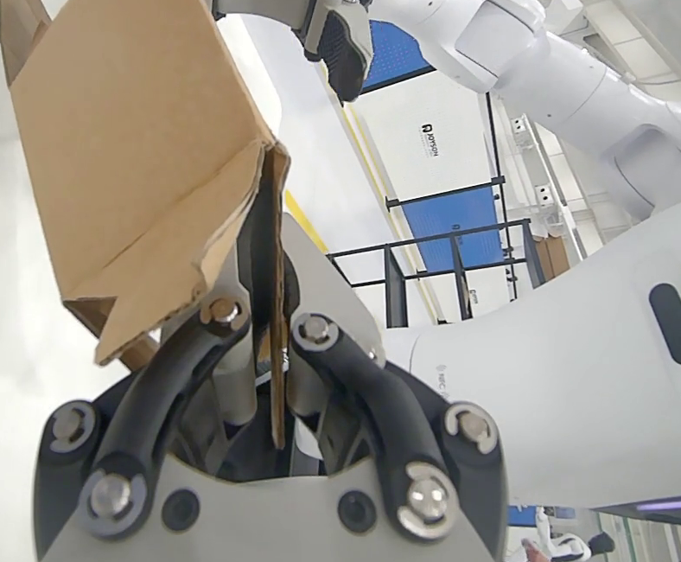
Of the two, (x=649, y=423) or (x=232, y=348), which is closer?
(x=232, y=348)

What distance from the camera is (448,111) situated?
11.459ft

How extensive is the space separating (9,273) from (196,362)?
0.22m

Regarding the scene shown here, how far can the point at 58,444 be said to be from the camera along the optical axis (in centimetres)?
6.8

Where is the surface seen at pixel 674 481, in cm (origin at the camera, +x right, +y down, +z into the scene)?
(25.4, 15.2, 35.9)

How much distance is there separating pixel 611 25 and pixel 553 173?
6.181 feet

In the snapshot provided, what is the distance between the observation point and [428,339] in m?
0.56

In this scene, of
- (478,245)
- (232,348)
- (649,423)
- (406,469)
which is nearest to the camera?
(406,469)

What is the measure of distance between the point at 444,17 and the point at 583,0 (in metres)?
6.17

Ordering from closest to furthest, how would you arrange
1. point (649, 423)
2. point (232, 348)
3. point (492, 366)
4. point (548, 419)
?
point (232, 348)
point (649, 423)
point (548, 419)
point (492, 366)

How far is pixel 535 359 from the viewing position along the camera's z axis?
1.495 ft

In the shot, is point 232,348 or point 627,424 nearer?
point 232,348

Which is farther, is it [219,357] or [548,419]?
[548,419]

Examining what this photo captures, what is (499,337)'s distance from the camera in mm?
499

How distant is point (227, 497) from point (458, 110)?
3851 millimetres

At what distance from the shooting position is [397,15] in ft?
1.12

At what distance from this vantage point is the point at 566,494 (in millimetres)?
443

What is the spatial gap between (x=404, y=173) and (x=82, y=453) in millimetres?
4088

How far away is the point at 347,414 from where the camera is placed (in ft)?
0.28

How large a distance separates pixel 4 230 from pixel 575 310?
1.588ft

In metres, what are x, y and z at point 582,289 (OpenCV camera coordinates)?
(0.234, 0.007, 0.441)

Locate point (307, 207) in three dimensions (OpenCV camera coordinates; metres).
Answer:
(-0.188, -0.415, 2.351)

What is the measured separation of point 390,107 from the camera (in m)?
3.52
